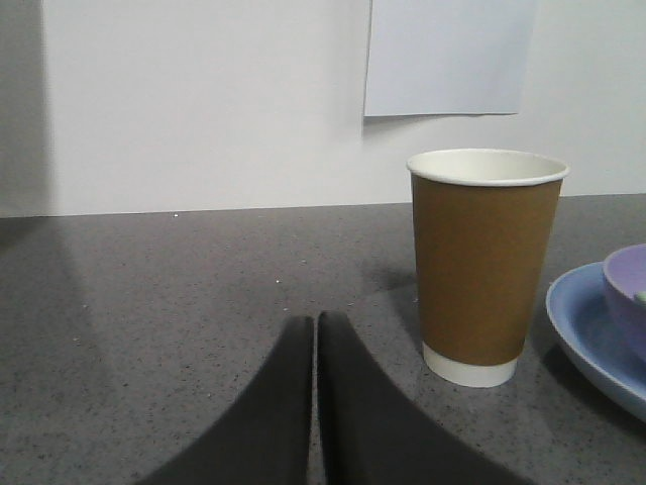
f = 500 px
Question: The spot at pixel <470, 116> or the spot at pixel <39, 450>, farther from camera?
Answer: the spot at pixel <470, 116>

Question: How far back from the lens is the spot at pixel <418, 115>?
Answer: 24.5 inches

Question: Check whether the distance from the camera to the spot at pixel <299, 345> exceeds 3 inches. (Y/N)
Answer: Y

